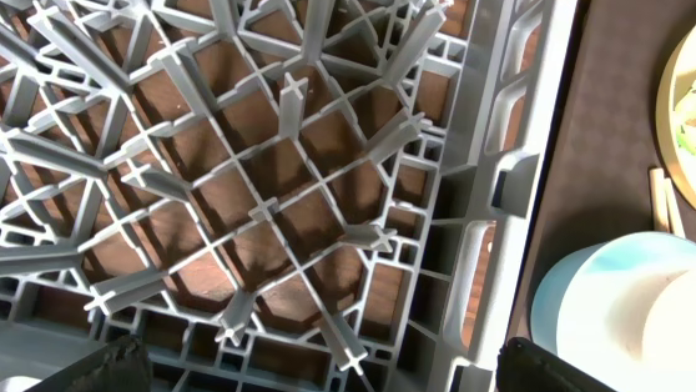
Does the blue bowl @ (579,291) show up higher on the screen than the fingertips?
Yes.
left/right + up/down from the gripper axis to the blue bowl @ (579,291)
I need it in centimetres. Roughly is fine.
Right: 14 cm, then down: 6 cm.
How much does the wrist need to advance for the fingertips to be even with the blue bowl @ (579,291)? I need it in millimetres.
107 mm.
